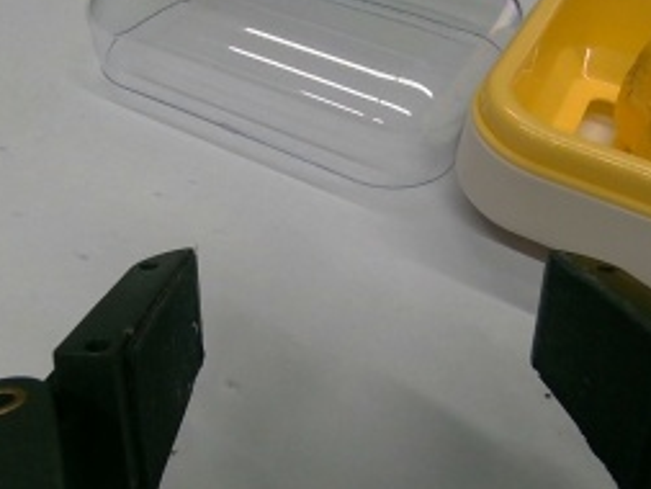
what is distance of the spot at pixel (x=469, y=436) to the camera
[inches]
5
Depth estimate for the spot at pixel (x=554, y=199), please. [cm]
13
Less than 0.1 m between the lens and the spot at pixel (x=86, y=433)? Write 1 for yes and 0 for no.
1
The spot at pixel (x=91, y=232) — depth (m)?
0.15
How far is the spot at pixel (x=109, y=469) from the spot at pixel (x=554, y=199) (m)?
0.10
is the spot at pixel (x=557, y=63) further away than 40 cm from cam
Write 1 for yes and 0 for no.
0
